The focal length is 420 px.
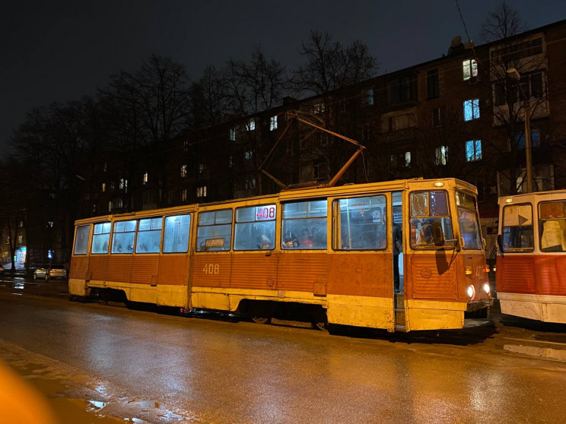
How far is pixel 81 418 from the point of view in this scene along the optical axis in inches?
181

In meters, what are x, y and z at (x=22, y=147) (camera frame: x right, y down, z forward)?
(-24.22, -6.05, 38.59)

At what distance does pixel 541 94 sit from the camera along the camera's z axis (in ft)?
72.7

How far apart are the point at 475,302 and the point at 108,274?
1232 centimetres

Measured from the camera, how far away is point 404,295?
812 cm

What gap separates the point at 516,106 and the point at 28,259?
2229 inches

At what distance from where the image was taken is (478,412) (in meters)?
4.68

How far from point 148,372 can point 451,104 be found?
2960 centimetres

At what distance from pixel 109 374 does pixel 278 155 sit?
70.0 feet

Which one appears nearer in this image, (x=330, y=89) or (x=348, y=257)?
(x=348, y=257)

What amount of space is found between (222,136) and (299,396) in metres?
24.5

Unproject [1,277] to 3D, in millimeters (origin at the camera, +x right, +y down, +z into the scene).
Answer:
(-27226, 6374, 40219)

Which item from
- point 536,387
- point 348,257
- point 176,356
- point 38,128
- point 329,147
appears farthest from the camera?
point 38,128

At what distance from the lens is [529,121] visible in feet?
55.5

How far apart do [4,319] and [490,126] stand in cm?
2858

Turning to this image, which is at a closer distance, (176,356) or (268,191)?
(176,356)

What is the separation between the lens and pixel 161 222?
13.3 meters

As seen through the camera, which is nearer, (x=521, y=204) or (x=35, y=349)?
(x=35, y=349)

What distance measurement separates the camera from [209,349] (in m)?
7.98

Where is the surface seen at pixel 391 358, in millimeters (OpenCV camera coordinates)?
(1877, 2536, 7191)

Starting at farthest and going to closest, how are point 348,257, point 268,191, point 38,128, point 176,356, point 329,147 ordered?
point 38,128
point 268,191
point 329,147
point 348,257
point 176,356

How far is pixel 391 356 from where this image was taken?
7301mm

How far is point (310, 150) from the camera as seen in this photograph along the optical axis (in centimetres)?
2497
